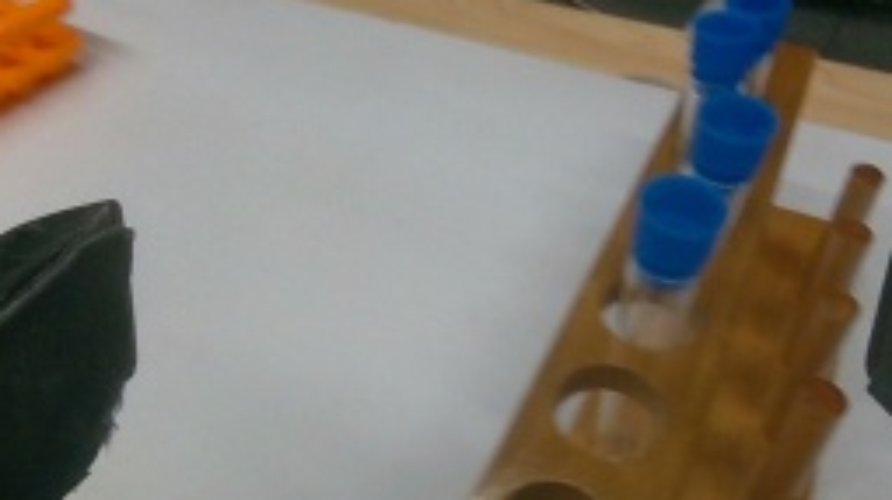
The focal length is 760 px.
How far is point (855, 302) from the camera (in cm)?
18.6
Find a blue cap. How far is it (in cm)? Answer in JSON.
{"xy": [683, 208], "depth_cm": 14.6}
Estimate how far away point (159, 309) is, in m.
0.30
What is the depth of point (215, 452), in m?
0.25
